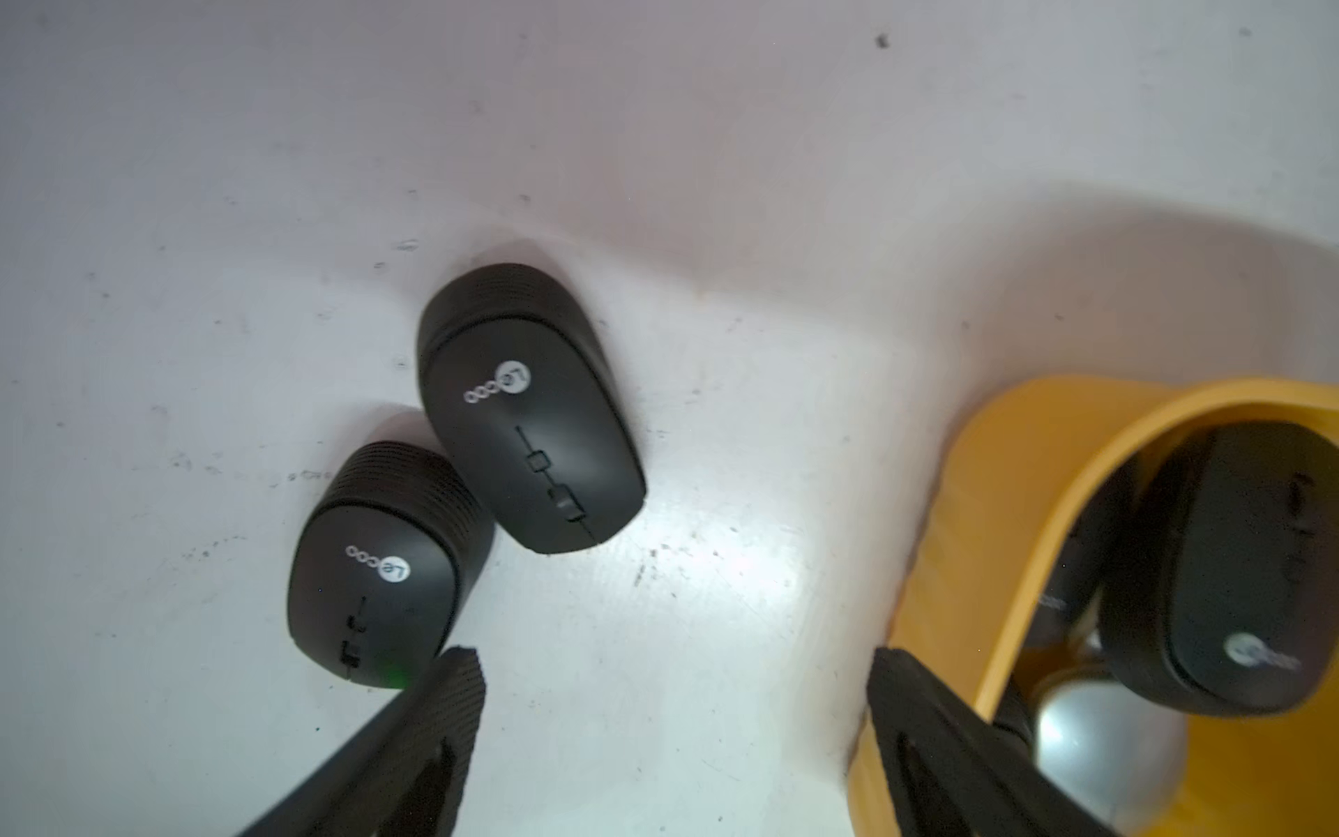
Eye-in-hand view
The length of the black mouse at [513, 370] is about 3.8 in.
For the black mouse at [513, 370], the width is 2.3 in.
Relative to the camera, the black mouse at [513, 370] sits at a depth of 5.6 in.
